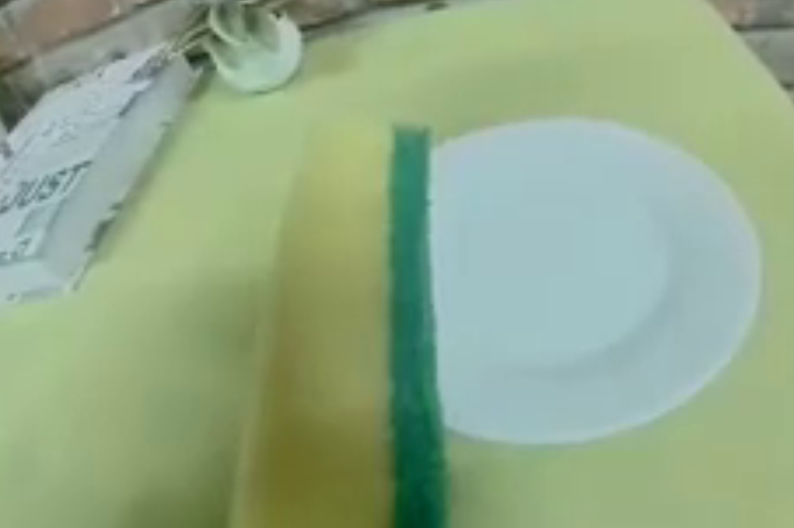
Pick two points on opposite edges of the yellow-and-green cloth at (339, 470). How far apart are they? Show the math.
Physical size ≈ 4.2 cm
Edge pixels: (239, 470), (445, 470)
Size in pixels = 445 - 239 = 206 px
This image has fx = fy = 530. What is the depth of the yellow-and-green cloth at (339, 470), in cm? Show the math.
Depth = focal length × physical size / size in pixels = 530 × 4.2 / 206 = 10.8 cm
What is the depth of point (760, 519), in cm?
12.3
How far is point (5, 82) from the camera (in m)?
0.446
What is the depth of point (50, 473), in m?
0.207
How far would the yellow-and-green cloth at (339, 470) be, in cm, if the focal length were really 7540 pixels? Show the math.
Depth = focal length × physical size / size in pixels = 7540 × 4.2 / 206 = 153.7 cm
